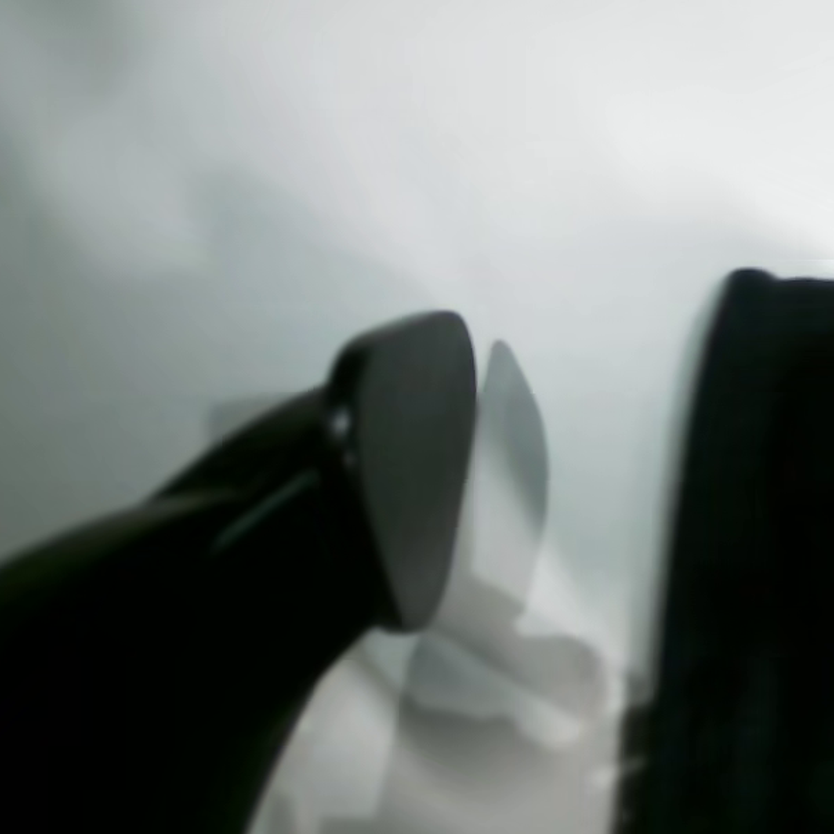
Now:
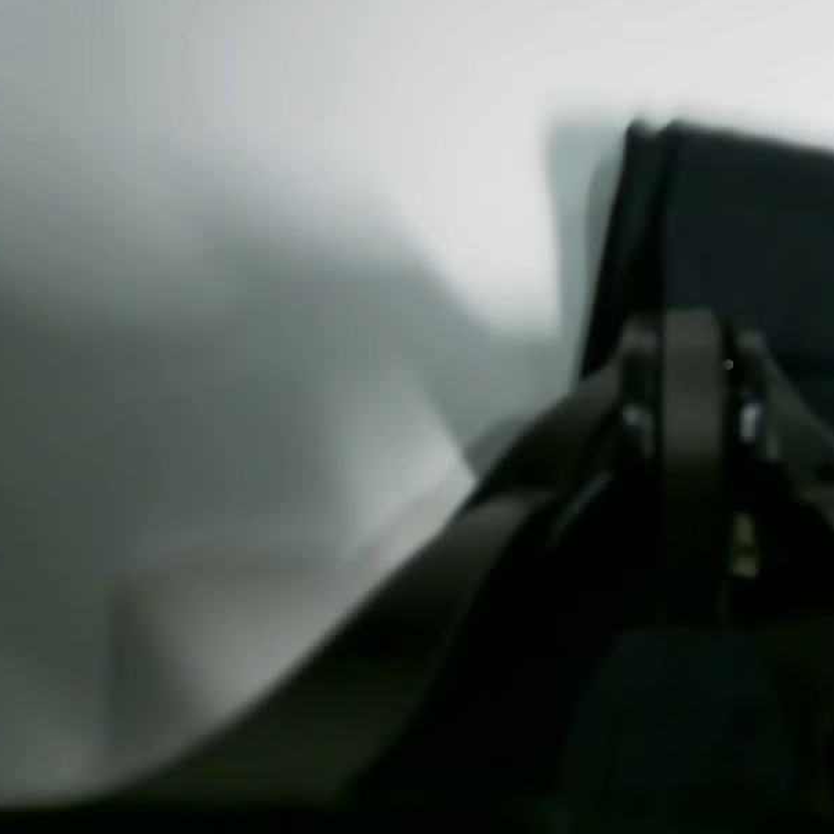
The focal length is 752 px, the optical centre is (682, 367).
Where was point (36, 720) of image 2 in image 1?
out of view
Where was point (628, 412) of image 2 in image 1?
on the gripper
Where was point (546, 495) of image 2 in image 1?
on the gripper
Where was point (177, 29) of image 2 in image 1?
out of view
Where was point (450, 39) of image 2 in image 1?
out of view
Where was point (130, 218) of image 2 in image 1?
out of view
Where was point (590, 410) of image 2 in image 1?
on the gripper
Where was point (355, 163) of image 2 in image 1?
out of view
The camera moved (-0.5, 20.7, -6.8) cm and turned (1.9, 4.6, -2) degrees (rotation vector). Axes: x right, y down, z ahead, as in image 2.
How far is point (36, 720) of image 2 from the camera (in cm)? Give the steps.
In image 1: out of view, so can't triangulate
Depth ≈ 17.1 cm
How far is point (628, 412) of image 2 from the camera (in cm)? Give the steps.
In image 1: it moves with the camera, so can't triangulate
Depth ≈ 9.9 cm
